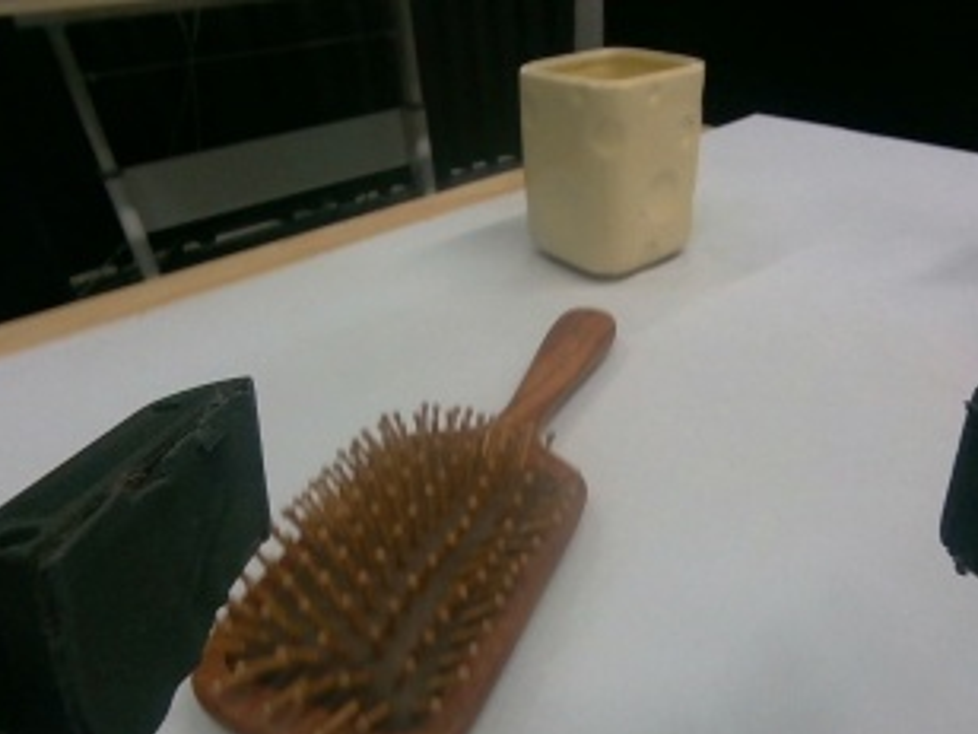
To put a marker next to the cup on the side nearest the wooden hairbrush, should it go on the right or left of the cup in the photo?
A) left
B) right

A)

Which word wrongly describes where the handle is relative to the wooden hairbrush, right or left?
A) right
B) left

B)

